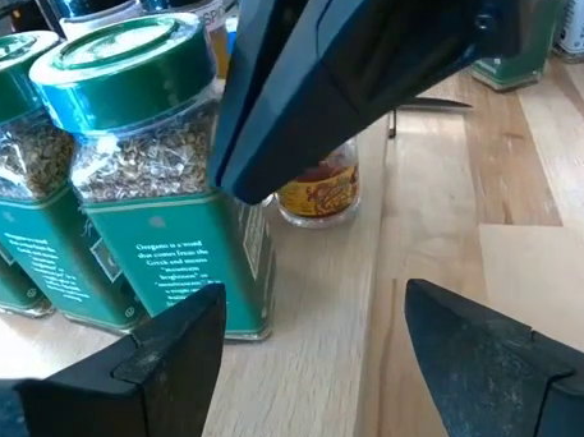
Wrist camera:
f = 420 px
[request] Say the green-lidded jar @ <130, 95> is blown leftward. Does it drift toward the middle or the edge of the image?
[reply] The edge.
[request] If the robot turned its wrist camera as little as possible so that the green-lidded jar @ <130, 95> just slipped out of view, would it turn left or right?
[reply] Right.
